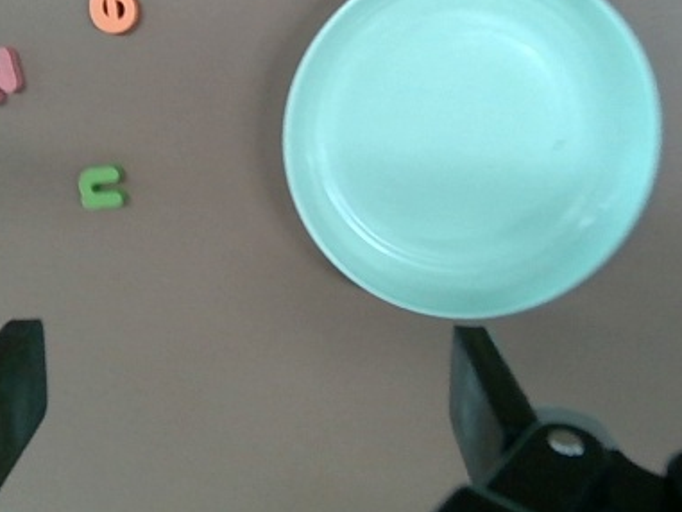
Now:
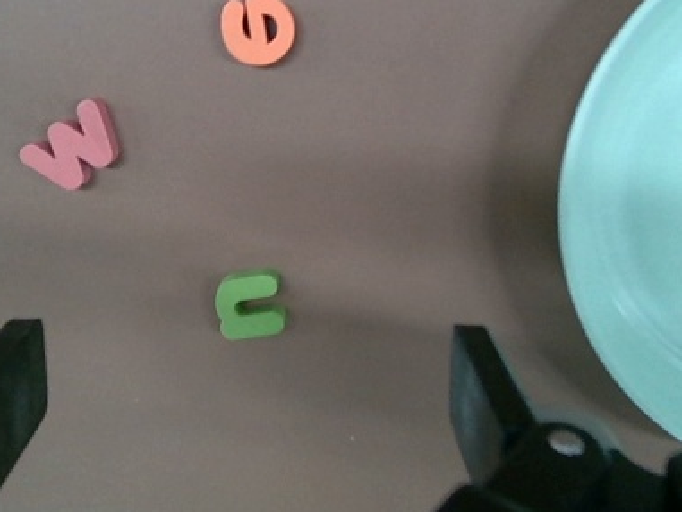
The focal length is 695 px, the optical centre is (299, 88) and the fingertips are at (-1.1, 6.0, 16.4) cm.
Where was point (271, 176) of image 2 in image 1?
[118, 105]
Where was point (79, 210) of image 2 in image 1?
out of view
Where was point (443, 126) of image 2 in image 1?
[228, 81]
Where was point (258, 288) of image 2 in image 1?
[107, 176]
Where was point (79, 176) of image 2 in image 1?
out of view
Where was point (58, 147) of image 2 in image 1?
out of view
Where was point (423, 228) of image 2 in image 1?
[213, 145]
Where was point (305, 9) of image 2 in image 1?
out of view
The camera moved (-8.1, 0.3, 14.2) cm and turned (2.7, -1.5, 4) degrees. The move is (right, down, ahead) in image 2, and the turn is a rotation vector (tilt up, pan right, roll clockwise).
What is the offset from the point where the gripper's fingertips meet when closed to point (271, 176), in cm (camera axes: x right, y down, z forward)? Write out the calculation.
Same point in image 1: (118, 105)
Lens distortion: small
Corrected for the turn = (118, 105) rotated by (-2.7, 1.5, -4) degrees = (140, 150)
Shift in x = 140 - 271 = -131 px
Pixels from centre = 140 - 299 = -159 px
Depth = (focal length * move right - pixels from centre * move ahead) / shift = (695 * (-8.1) - (-159) * 14.2) / (-131) = (-5629.5 - (-2257.8)) / (-131) = -3371.7 / (-131) = 25.7 cm
Right of the camera = (x - centre x) * depth / focal length = (271 - 299) * 25.7 / 695 = -1.0 cm
Down from the camera = (y - centre y) * depth / focal length = (176 - 88) * 25.7 / 695 = 3.3 cm
Offset = (right, down, depth) - fingertips = (-1.0, 3.3, 25.7) - (-1.1, 6.0, 16.4) = (0.1, -2.7, 9.3) cm
Would closing now pinch that exact spot? no
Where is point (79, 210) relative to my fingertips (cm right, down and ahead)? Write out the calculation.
Same point in image 1: out of view, so can't triangulate
Estimated depth: about 26.4 cm
Right of the camera = (x - centre x) * depth / focal length = (79 - 299) * 26.4 / 695 = -8.4 cm
Down from the camera = (y - centre y) * depth / focal length = (210 - 88) * 26.4 / 695 = 4.6 cm
Offset = (right, down, depth) - fingertips = (-8.4, 4.6, 26.4) - (-1.1, 6.0, 16.4) = (-7.3, -1.4, 10.0) cm
Would closing now pinch that exact spot? no
